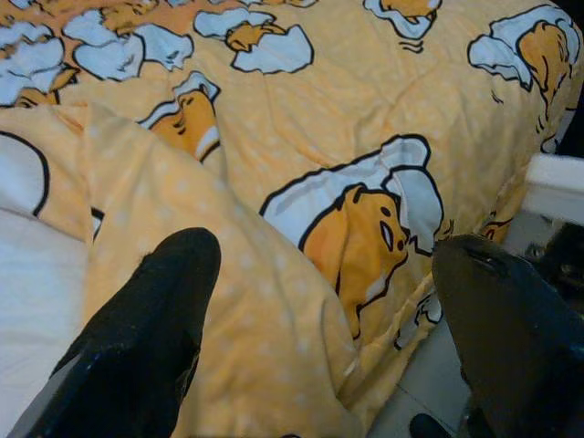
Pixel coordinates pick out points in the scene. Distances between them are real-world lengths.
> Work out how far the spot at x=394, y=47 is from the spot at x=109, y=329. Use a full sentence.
The distance from the spot at x=394, y=47 to the spot at x=109, y=329 is 57.6 cm.
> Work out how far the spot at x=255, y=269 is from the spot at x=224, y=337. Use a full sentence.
The distance from the spot at x=255, y=269 to the spot at x=224, y=337 is 5.4 cm.
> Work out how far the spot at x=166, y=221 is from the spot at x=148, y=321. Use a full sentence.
The distance from the spot at x=166, y=221 to the spot at x=148, y=321 is 23.2 cm.
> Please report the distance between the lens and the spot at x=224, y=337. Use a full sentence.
The range from the camera to the spot at x=224, y=337 is 27.6 cm.
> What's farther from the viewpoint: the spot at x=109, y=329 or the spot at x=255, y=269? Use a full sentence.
Comparing the spot at x=109, y=329 with the spot at x=255, y=269, the object at greater depth is the spot at x=255, y=269.
